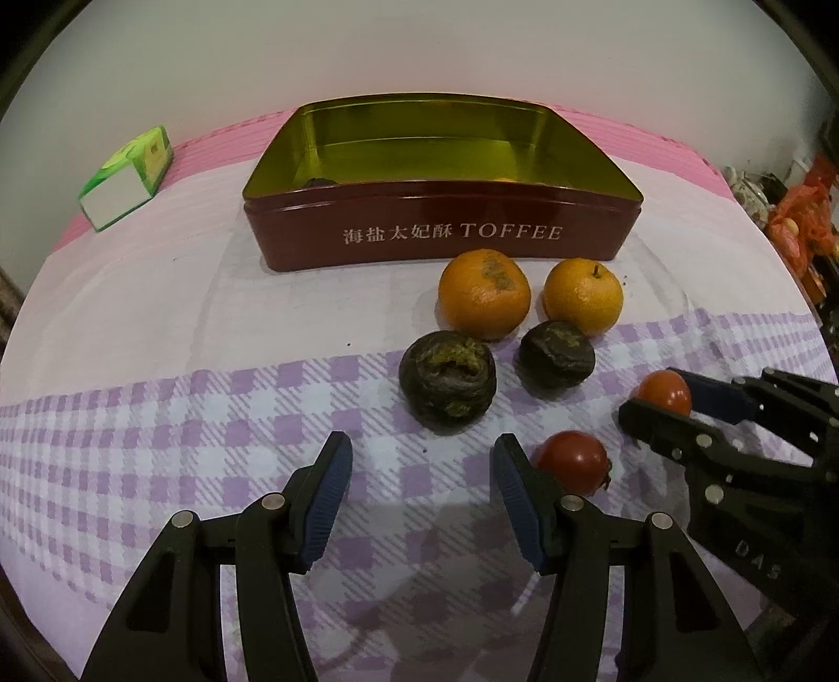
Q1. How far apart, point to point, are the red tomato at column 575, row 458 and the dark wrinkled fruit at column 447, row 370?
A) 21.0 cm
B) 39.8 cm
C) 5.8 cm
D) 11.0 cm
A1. C

